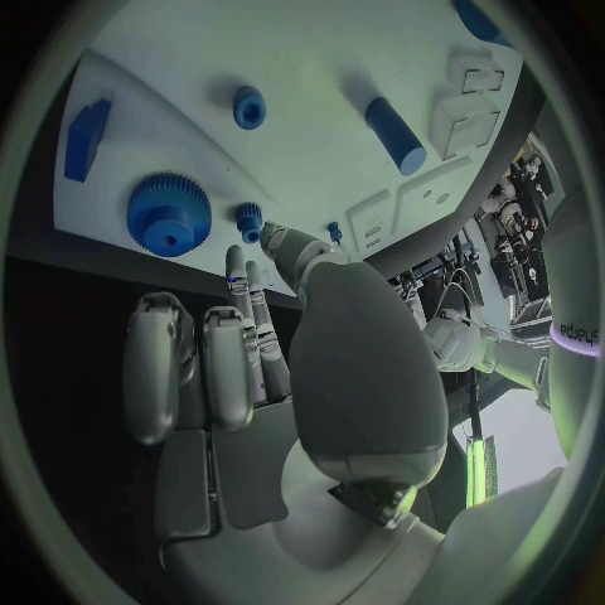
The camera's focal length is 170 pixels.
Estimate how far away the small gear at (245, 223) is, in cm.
13.2
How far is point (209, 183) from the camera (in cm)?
9.5
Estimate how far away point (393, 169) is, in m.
0.130
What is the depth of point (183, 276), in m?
0.188
